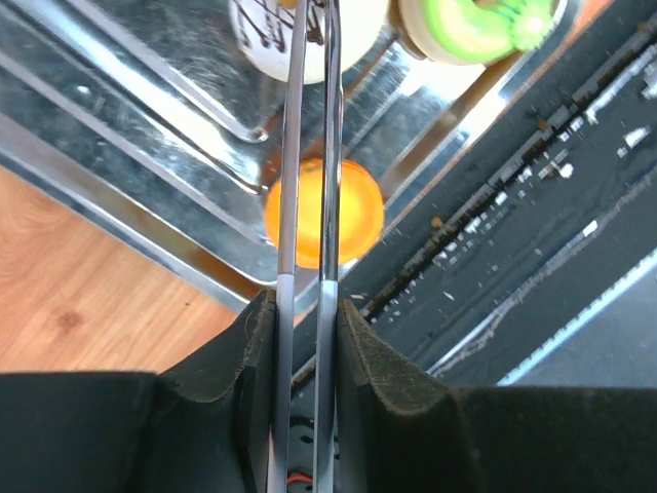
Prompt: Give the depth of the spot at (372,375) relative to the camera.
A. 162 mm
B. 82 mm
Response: B

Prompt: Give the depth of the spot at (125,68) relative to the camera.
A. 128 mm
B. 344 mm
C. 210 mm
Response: C

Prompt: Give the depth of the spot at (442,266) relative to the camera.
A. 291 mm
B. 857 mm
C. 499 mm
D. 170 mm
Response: A

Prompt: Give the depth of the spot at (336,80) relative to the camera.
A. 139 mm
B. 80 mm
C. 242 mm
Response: A

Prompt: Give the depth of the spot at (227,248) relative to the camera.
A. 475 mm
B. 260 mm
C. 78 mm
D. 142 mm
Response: B

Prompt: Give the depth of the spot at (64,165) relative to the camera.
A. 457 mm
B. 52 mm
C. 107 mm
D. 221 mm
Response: D

